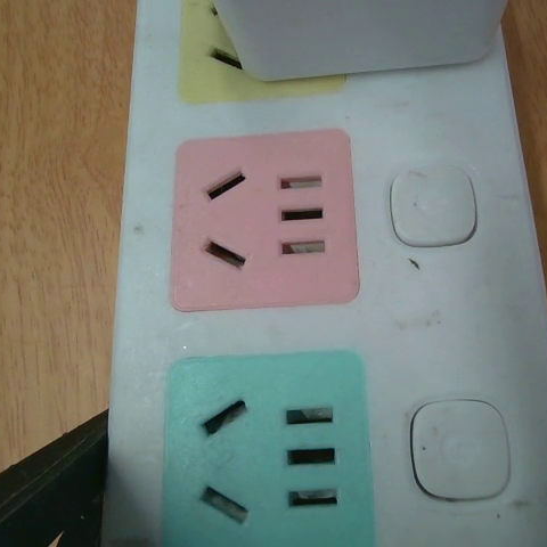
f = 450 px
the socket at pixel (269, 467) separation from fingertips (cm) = 2.6
